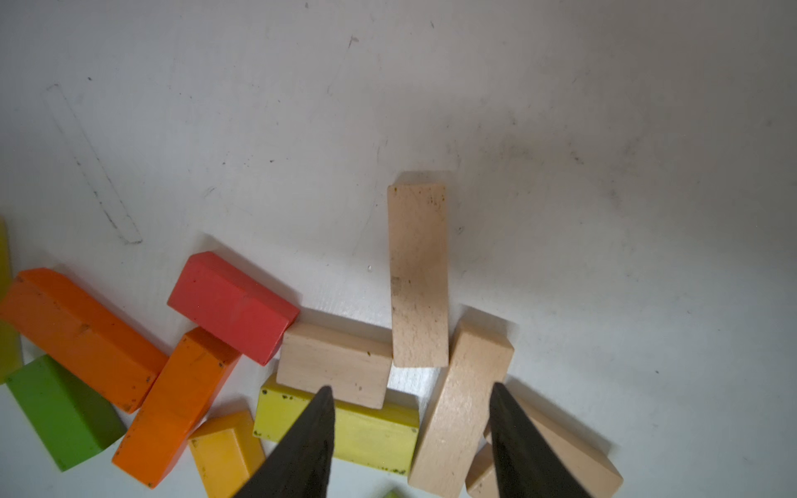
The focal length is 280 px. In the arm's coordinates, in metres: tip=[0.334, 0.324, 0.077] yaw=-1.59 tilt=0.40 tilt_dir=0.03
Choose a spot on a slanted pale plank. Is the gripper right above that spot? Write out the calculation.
Slanted pale plank: at (461, 405)
Where the gripper would land: (406, 337)
Gap right in the image ~ 0.032 m
Gap up in the image ~ -0.038 m
Image right, in the arm's axes = (cos(yaw), sin(yaw)) = (cos(-1.59), sin(-1.59)) = (-0.019, -1.000)
Image up, in the arm's axes = (-sin(yaw), cos(yaw)) = (1.000, -0.019)
Move = gap right * image right + gap up * image up = 0.032 * (-0.019, -1.000) + (-0.038) * (1.000, -0.019) = (-0.039, -0.031) m
Target = tip + move = (0.334, 0.324) + (-0.039, -0.031) = (0.295, 0.293) m
Distance to move = sqrt((-0.039)**2 + (-0.031)**2) = 0.050 m
Lined up (within 0.02 m)? 0.050 >= 0.02, so no
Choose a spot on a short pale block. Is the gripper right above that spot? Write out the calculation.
Short pale block: at (335, 366)
Where the gripper would land: (406, 337)
Gap right in the image ~ -0.040 m
Gap up in the image ~ -0.016 m
Image right, in the arm's axes = (cos(yaw), sin(yaw)) = (cos(-1.59), sin(-1.59)) = (-0.019, -1.000)
Image up, in the arm's axes = (-sin(yaw), cos(yaw)) = (1.000, -0.019)
Move = gap right * image right + gap up * image up = -0.040 * (-0.019, -1.000) + (-0.016) * (1.000, -0.019) = (-0.015, 0.040) m
Target = tip + move = (0.334, 0.324) + (-0.015, 0.040) = (0.319, 0.364) m
Distance to move = sqrt((-0.015)**2 + 0.040**2) = 0.043 m
Lined up (within 0.02 m)? 0.043 >= 0.02, so no
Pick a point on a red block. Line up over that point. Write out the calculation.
Red block: at (233, 306)
Where the gripper would land: (406, 337)
Gap right in the image ~ -0.091 m
Gap up in the image ~ 0.016 m
Image right, in the arm's axes = (cos(yaw), sin(yaw)) = (cos(-1.59), sin(-1.59)) = (-0.019, -1.000)
Image up, in the arm's axes = (-sin(yaw), cos(yaw)) = (1.000, -0.019)
Move = gap right * image right + gap up * image up = -0.091 * (-0.019, -1.000) + 0.016 * (1.000, -0.019) = (0.018, 0.091) m
Target = tip + move = (0.334, 0.324) + (0.018, 0.091) = (0.352, 0.415) m
Distance to move = sqrt(0.018**2 + 0.091**2) = 0.093 m
Lined up already (within 0.02 m)? 0.093 >= 0.02, so no
